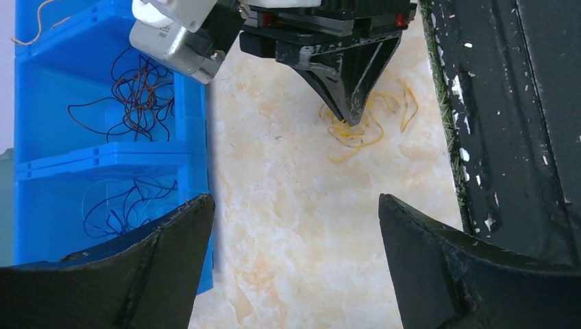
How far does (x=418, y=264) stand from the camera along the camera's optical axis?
3.89 inches

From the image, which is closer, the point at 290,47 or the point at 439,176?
the point at 290,47

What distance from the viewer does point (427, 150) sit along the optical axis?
267 mm

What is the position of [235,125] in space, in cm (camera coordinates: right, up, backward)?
(-7.3, 4.7, -36.2)

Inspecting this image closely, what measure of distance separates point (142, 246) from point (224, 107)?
0.306 meters

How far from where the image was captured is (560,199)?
0.221 m

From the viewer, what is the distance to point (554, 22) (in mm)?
226

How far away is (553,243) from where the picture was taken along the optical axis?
0.221 m

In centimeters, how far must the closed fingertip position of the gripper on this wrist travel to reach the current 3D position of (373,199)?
15.7

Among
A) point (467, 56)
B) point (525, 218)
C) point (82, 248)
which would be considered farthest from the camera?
point (82, 248)

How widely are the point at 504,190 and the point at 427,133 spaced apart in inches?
3.01

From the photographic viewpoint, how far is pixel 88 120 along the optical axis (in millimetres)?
444

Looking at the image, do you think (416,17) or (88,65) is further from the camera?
(88,65)

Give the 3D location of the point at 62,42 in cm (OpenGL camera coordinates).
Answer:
(-26.9, 14.1, -33.8)

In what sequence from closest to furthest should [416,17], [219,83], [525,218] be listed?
[525,218], [416,17], [219,83]

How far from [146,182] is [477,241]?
0.388 m

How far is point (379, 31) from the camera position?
17.5 centimetres

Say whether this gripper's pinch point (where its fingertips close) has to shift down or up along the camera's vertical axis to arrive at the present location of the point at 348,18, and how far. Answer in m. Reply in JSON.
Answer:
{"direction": "up", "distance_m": 0.086}

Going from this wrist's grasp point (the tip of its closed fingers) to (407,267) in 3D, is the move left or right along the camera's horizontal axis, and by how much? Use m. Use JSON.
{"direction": "right", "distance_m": 0.041}

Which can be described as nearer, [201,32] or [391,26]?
[201,32]

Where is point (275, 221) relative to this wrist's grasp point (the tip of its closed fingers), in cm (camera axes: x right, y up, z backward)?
(-2.2, -4.4, -18.2)

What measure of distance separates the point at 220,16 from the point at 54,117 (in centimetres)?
41.8

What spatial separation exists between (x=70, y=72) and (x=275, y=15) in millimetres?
400

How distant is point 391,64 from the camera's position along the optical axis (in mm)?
284

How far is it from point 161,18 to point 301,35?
0.063 meters

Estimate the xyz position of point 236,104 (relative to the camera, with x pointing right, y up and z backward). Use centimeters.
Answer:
(-7.2, 7.3, -36.2)

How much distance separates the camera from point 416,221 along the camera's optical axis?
109mm
